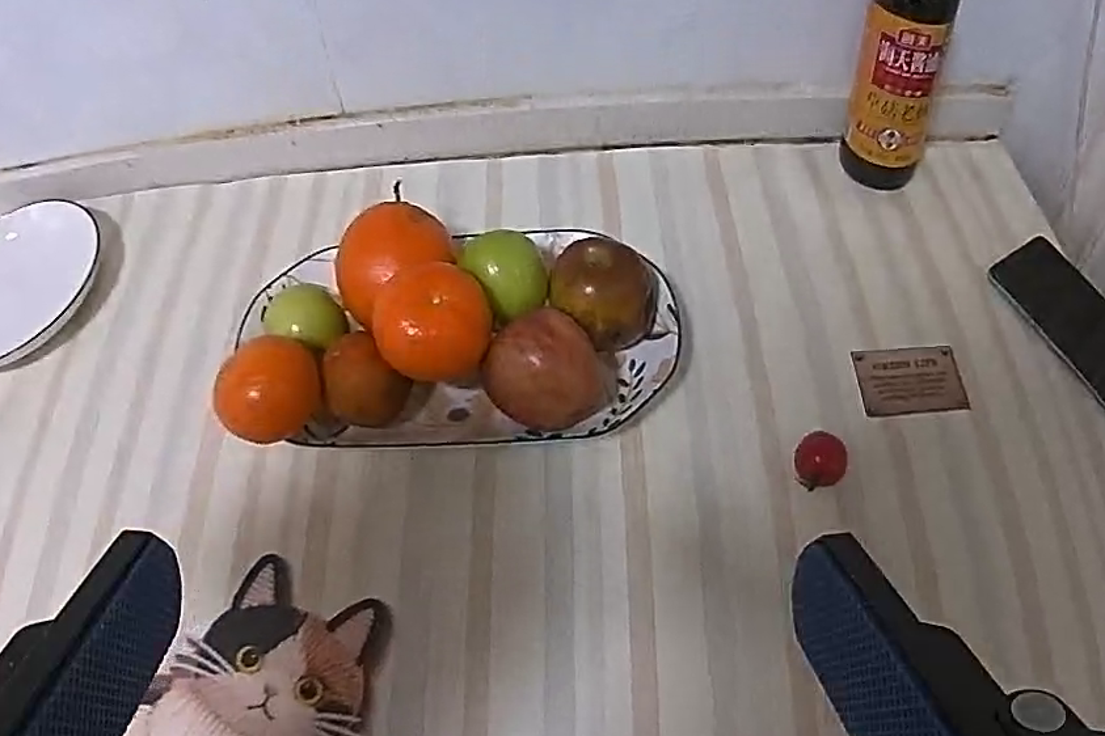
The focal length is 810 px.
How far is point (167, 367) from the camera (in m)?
0.538
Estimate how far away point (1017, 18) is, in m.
0.503
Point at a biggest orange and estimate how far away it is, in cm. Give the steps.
Location: (391, 239)
Edge pixels: (339, 290), (432, 216)
Size in pixels = sqrt((432 - 339)^2 + (290 - 216)^2) = 119 px
True size: about 7.2 cm
Distance = focal length * true size / size in pixels = 810 * 7.2 / 119 = 49.0 cm
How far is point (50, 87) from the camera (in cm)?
58.1
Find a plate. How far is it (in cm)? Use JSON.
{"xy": [19, 280], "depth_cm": 60.4}
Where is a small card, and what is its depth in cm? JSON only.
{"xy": [899, 380], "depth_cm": 46.1}
